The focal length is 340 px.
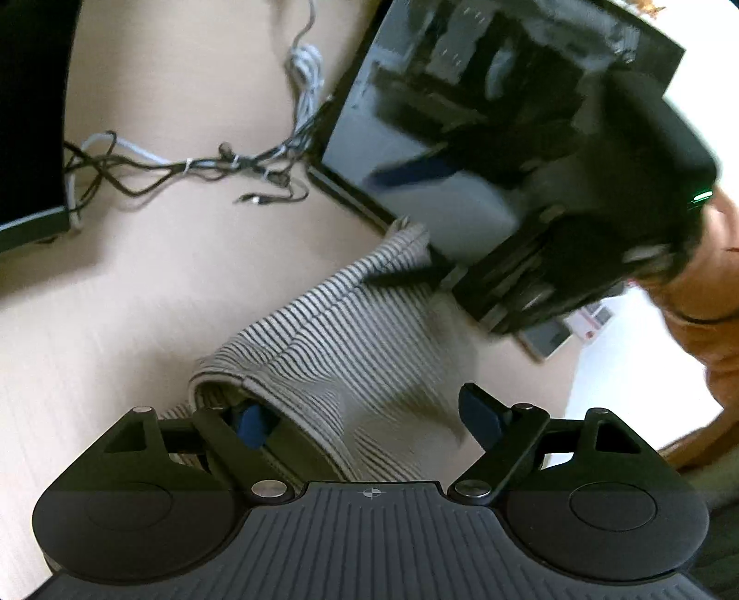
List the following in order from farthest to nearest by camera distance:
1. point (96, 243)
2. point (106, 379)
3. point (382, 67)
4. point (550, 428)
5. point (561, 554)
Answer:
point (382, 67), point (96, 243), point (106, 379), point (550, 428), point (561, 554)

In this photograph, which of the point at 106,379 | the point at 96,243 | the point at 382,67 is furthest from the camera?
the point at 382,67

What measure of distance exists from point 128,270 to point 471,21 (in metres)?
0.448

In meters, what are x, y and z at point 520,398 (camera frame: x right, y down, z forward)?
(0.163, 0.104, 0.351)

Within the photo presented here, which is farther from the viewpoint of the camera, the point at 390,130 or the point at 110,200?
the point at 390,130

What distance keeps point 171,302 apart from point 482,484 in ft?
0.890

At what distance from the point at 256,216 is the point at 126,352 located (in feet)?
0.766

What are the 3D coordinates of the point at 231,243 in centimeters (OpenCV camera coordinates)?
(-14.8, -6.4, 33.3)

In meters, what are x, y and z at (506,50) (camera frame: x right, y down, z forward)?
(0.147, -0.283, 0.283)

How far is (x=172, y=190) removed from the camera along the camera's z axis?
0.355 m

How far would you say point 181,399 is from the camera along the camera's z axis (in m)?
0.201

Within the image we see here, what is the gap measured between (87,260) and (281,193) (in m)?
0.275

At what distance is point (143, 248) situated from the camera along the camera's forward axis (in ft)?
0.905

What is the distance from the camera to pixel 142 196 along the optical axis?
0.323 metres

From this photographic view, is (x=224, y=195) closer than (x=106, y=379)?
No

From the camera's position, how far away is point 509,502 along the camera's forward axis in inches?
2.16

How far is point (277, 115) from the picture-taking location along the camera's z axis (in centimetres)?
45.2

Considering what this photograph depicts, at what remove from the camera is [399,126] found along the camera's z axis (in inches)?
15.63

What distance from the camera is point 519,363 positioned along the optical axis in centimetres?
40.0

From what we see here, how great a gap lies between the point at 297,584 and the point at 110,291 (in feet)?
0.948

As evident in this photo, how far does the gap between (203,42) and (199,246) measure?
10.19 inches

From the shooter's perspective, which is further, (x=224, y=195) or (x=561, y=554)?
(x=224, y=195)

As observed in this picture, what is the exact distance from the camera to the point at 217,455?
7.0cm
